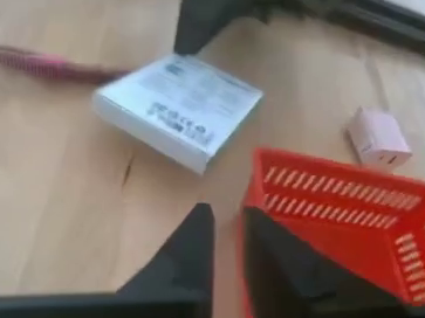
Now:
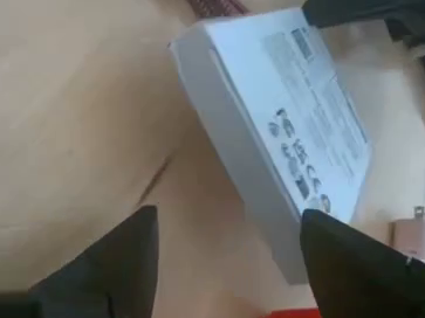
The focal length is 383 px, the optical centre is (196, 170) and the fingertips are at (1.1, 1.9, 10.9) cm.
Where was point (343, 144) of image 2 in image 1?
[221, 100]
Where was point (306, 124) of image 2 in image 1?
[180, 103]
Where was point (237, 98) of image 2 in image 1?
[126, 113]
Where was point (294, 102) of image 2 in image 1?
[170, 100]
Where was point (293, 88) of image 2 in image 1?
[167, 92]
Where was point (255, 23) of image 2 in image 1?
[133, 76]
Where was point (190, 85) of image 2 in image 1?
[107, 120]
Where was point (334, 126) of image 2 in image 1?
[210, 95]
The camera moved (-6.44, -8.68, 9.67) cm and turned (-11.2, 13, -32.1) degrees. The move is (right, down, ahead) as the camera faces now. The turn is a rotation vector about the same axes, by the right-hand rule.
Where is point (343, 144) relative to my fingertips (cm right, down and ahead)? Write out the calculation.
Same point in image 1: (221, 100)
Lens distortion: small
With the camera's turn undone = (221, 100) rotated by (11.2, -13, 32.1) degrees = (194, 24)
Shift in x = 194 - 343 = -149 px
Pixels from centre = 194 - 196 = -2 px
Depth = (focal length * move right - pixels from centre * move ahead) / shift = (383 * (-6.44) - (-2) * 9.67) / (-149) = (-2466.52 - (-19.34)) / (-149) = -2447.18 / (-149) = 16.4 cm
Right of the camera = (x - centre x) * depth / focal length = (343 - 196) * 16.4 / 383 = 6.3 cm
Down from the camera = (y - centre y) * depth / focal length = (144 - 170) * 16.4 / 383 = -1.1 cm
Offset = (right, down, depth) - fingertips = (6.3, -1.1, 16.4) - (1.1, 1.9, 10.9) = (5.2, -3.0, 5.5) cm
Would closing now pinch that exact spot? no
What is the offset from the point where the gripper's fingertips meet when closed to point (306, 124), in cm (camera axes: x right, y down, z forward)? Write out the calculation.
Same point in image 1: (180, 103)
Lens distortion: small
With the camera's turn undone = (180, 103) rotated by (11.2, -13, 32.1) degrees = (155, 0)
Shift in x = 155 - 306 = -151 px
Pixels from centre = 155 - 196 = -41 px
Depth = (focal length * move right - pixels from centre * move ahead) / shift = (383 * (-6.44) - (-41) * 9.67) / (-151) = (-2466.52 - (-396.47)) / (-151) = -2070.05 / (-151) = 13.7 cm
Right of the camera = (x - centre x) * depth / focal length = (306 - 196) * 13.7 / 383 = 3.9 cm
Down from the camera = (y - centre y) * depth / focal length = (124 - 170) * 13.7 / 383 = -1.6 cm
Offset = (right, down, depth) - fingertips = (3.9, -1.6, 13.7) - (1.1, 1.9, 10.9) = (2.8, -3.5, 2.8) cm
Would closing now pinch that exact spot? no
